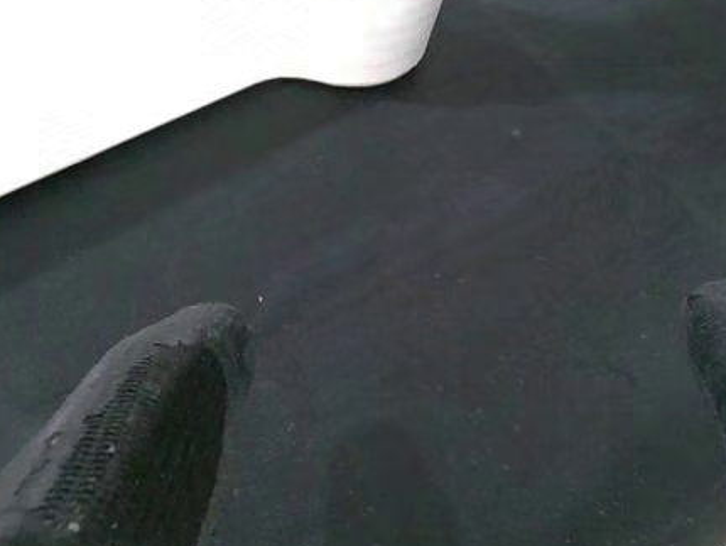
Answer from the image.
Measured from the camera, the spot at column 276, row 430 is 20.3 cm away.
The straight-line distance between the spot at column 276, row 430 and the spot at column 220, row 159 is 9.5 cm.
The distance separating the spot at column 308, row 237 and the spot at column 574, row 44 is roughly 15.2 cm.
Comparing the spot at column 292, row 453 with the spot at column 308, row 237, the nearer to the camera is the spot at column 292, row 453.
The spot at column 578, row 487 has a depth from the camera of 20.1 cm.
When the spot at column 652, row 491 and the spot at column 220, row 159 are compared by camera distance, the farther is the spot at column 220, row 159.
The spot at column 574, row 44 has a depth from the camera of 29.0 cm.
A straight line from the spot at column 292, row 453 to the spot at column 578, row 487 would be 8.4 cm long.
